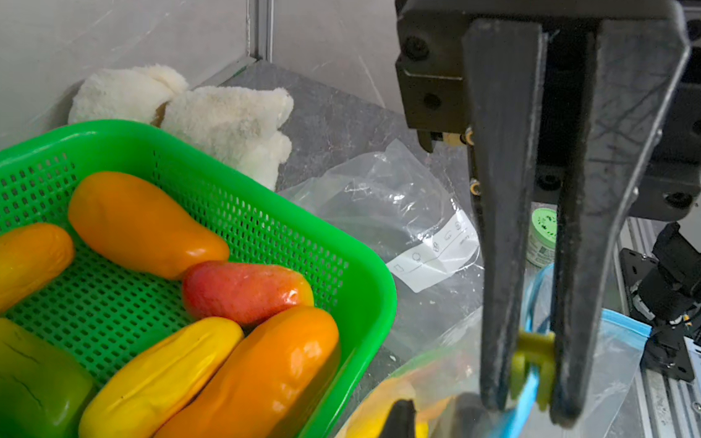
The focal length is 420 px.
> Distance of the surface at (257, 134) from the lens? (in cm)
50.0 cm or so.
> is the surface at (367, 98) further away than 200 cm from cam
no
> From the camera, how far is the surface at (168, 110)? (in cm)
The camera is 52.1 cm from the surface at (168, 110).
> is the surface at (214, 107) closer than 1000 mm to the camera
yes
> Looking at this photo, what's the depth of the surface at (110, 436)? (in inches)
13.2 in.
